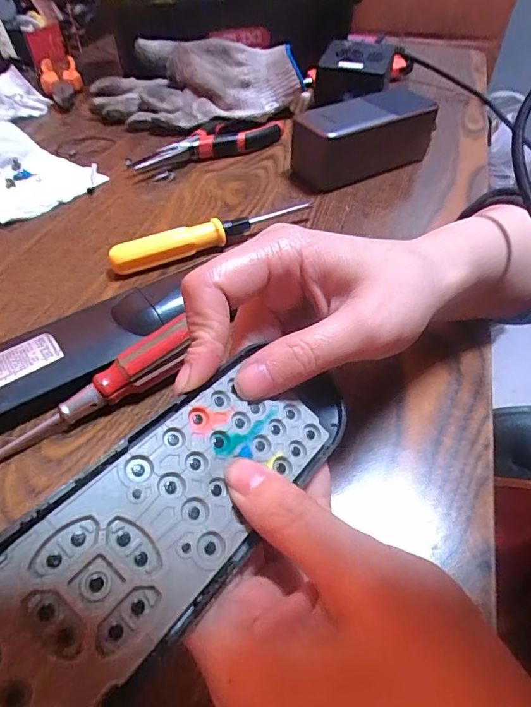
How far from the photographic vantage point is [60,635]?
4.09 inches

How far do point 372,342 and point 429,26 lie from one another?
116.5 cm

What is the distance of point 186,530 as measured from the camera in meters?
0.126

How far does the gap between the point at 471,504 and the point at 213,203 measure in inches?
11.66

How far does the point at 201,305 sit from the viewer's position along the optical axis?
0.150 metres

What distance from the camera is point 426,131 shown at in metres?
0.413

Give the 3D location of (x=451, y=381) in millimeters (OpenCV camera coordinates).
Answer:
(106, 16, 255)

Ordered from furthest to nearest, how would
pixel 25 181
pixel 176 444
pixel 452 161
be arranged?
pixel 452 161 > pixel 25 181 > pixel 176 444

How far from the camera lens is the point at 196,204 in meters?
0.381

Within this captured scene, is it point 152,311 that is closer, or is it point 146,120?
point 152,311

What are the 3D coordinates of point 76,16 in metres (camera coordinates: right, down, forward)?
(-0.256, -0.455, 0.601)

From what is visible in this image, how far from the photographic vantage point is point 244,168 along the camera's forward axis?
424 millimetres

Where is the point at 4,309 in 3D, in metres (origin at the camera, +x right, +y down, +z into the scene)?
(-0.168, -0.028, 0.287)

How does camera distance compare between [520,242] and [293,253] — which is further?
[520,242]

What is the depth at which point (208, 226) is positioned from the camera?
12.81 inches

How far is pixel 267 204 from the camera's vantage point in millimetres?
384

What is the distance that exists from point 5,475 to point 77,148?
1.132 feet

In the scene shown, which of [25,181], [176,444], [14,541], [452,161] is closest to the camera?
[14,541]

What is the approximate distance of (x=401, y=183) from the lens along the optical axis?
40.8cm

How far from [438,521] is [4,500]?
0.646 feet

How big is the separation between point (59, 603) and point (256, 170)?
1.290ft

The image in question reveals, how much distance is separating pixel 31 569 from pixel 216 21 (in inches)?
23.19
